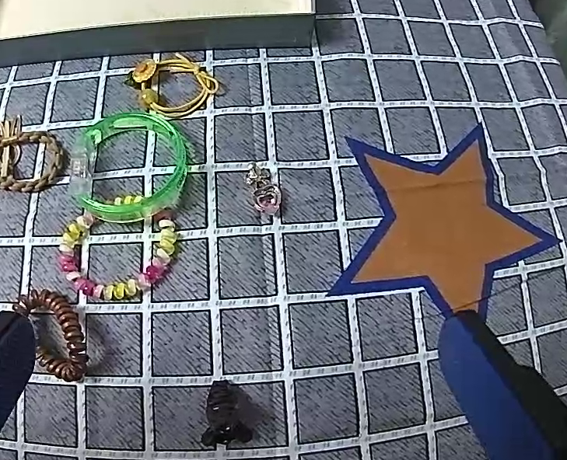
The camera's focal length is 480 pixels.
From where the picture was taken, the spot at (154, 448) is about 9.3 in away.
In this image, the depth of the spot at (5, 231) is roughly 10.6 in.
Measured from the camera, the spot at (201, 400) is 9.8 in away.
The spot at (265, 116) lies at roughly 12.2 in from the camera.
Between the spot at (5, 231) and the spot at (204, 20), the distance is 7.6 in.
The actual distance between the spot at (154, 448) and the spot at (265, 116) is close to 8.5 in.
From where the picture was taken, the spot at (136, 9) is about 13.2 in away.
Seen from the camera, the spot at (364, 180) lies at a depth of 11.8 in.
